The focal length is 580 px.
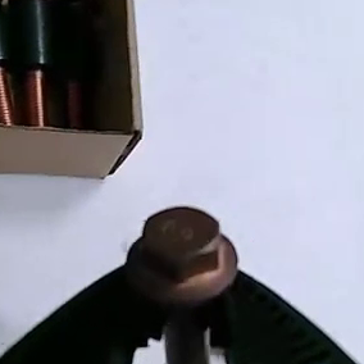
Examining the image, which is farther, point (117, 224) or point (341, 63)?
point (341, 63)

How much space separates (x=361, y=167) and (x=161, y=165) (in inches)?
5.10

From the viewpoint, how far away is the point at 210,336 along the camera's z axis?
0.13 m

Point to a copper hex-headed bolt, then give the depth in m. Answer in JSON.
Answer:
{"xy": [181, 253], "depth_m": 0.113}

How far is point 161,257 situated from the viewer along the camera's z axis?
0.11 metres

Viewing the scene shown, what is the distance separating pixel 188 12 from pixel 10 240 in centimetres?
17.4

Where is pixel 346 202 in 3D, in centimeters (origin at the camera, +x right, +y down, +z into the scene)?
(9.7, 1.2, 33.6)

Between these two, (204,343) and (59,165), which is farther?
(59,165)

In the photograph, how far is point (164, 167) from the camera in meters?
0.30

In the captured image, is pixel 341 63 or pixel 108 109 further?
pixel 341 63

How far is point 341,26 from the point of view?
39.1cm

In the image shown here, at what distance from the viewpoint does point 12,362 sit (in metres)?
0.10

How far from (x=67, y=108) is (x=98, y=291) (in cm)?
18.2

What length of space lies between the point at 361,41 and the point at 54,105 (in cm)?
22.0

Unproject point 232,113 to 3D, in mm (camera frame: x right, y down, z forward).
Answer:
(29, -39, 332)

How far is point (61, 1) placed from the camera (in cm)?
29.8

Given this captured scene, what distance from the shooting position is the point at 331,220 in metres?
0.33

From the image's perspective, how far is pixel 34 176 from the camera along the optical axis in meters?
0.28
